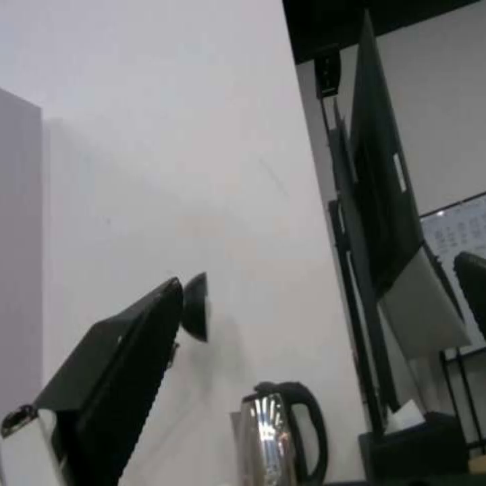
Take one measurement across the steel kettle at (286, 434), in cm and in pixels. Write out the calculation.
Real span ≈ 20.0 cm
Opposite edges: (237, 434), (325, 434)
Span in pixels = 325 - 237 = 88 px
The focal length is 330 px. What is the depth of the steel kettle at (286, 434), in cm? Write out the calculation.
Depth = focal length · real span / span in pixels = 330 · 20.0 / 88 = 75.0 cm
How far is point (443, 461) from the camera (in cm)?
68.0
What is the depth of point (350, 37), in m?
3.749
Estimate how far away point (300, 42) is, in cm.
380.0
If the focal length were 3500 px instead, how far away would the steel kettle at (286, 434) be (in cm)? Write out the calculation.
Depth = focal length · real span / span in pixels = 3500 · 20.0 / 88 = 795.5 cm
